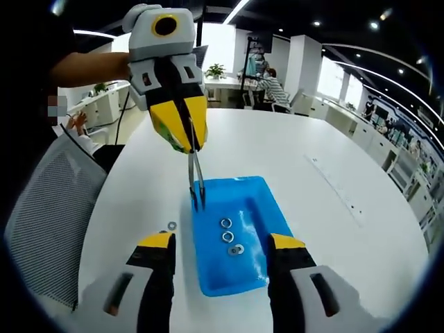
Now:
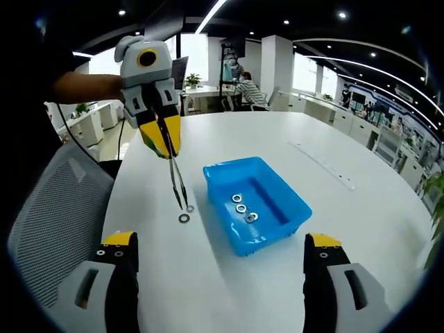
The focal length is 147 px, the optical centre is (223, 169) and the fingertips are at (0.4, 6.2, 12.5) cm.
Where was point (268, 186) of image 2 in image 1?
[265, 214]
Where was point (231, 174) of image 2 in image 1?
[227, 192]
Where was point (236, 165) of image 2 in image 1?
[235, 183]
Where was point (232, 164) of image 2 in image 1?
[230, 182]
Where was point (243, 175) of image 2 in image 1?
[241, 195]
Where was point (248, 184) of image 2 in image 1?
[244, 206]
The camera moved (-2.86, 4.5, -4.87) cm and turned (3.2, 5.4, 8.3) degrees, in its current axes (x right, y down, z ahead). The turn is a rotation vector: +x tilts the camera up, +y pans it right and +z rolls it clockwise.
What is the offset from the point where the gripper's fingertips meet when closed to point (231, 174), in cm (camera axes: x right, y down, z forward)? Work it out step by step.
Same point in image 1: (227, 192)
Lens distortion: small
With the camera's turn undone = (227, 192) rotated by (-3.2, -5.4, -8.3) degrees = (217, 201)
Shift in y = 201 - 174 = 27 px
Pixels from centre = 201 - 169 = 32 px
Depth = (focal length × move down - pixels from centre × move ahead) / shift = (147 × 4.5 - 32 × (-4.87)) / 27 = (661.5 - (-155.84)) / 27 = 817.34 / 27 = 30.3 cm
Right of the camera = (x - centre x) × depth / focal length = (231 - 223) × 30.3 / 147 = 1.6 cm
Down from the camera = (y - centre y) × depth / focal length = (174 - 169) × 30.3 / 147 = 1.0 cm
Offset = (right, down, depth) - fingertips = (1.6, 1.0, 30.3) - (0.4, 6.2, 12.5) = (1.2, -5.2, 17.8) cm
Would closing now pinch that exact spot? no
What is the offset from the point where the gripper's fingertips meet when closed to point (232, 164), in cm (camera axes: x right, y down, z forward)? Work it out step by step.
Same point in image 1: (230, 182)
Lens distortion: small
With the camera's turn undone = (230, 182) rotated by (-3.2, -5.4, -8.3) degrees = (219, 190)
Shift in y = 190 - 164 = 26 px
Pixels from centre = 190 - 169 = 21 px
Depth = (focal length × move down - pixels from centre × move ahead) / shift = (147 × 4.5 - 21 × (-4.87)) / 26 = (661.5 - (-102.27)) / 26 = 763.77 / 26 = 29.4 cm
Right of the camera = (x - centre x) × depth / focal length = (232 - 223) × 29.4 / 147 = 1.8 cm
Down from the camera = (y - centre y) × depth / focal length = (164 - 169) × 29.4 / 147 = -1.0 cm
Offset = (right, down, depth) - fingertips = (1.8, -1.0, 29.4) - (0.4, 6.2, 12.5) = (1.4, -7.2, 16.9) cm
Would closing now pinch that exact spot? no
